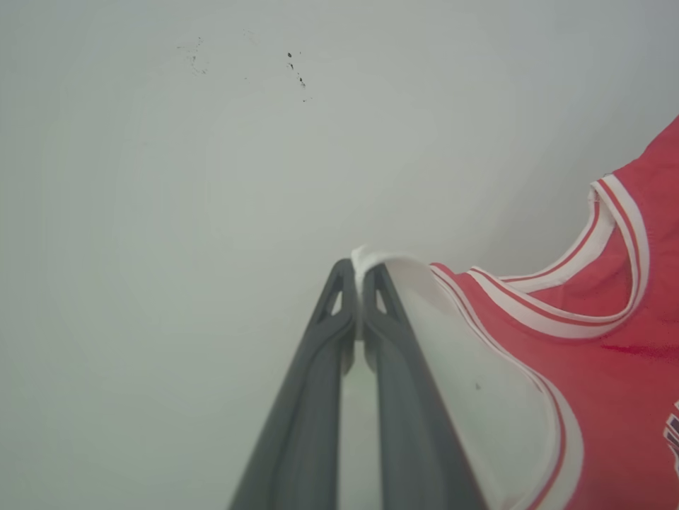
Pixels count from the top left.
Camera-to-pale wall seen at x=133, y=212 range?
Somewhere near 37 cm.

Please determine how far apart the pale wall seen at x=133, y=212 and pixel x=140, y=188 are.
Straight line: 3 cm.

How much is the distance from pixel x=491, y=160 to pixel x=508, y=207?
About 7 cm apart.

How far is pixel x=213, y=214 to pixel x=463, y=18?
~35 cm

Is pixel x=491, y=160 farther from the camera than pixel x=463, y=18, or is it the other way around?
My answer is pixel x=491, y=160.

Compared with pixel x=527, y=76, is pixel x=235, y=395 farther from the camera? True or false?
true

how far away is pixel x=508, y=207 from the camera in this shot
I'd estimate 44 cm.

